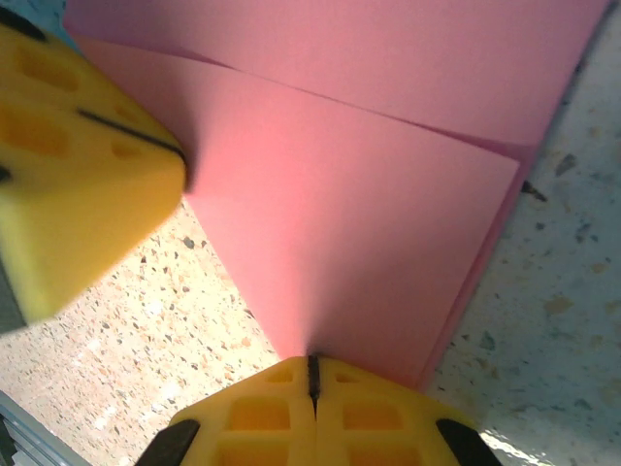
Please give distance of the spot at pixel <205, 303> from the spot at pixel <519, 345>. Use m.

0.077

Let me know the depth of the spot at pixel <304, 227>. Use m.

0.077

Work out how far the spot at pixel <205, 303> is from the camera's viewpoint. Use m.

0.106

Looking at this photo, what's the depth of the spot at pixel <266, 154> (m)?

0.075

